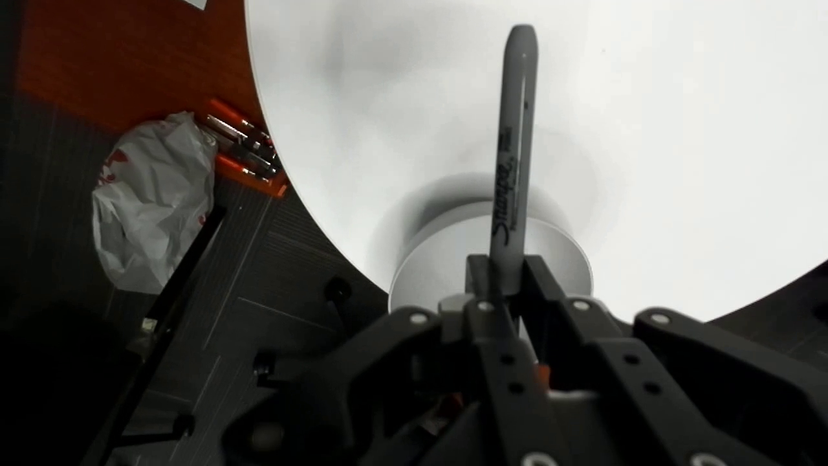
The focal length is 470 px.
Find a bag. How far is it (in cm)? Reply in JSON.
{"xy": [156, 207], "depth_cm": 93.6}
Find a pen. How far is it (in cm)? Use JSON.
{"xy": [515, 130], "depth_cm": 15.0}
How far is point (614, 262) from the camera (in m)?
0.46
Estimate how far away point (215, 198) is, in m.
1.22
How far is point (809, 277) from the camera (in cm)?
145.7
